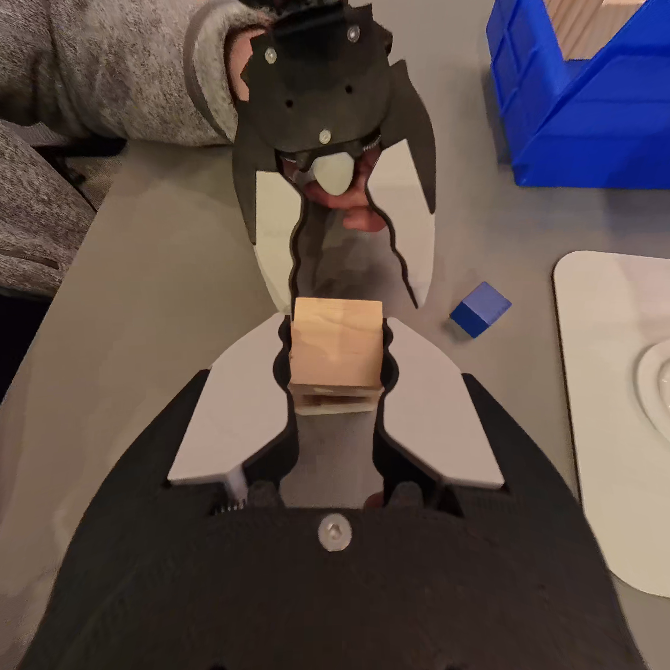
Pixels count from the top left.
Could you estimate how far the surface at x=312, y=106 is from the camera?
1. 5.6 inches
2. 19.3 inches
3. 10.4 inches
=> 1
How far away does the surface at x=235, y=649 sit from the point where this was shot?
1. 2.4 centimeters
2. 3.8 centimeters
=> 2
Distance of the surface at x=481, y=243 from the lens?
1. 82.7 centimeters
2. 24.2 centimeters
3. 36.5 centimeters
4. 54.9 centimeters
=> 2
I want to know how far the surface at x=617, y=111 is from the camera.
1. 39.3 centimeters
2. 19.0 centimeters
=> 2
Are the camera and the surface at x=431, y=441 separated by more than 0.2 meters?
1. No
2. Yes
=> 1
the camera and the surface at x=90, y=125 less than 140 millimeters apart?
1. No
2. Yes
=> 1
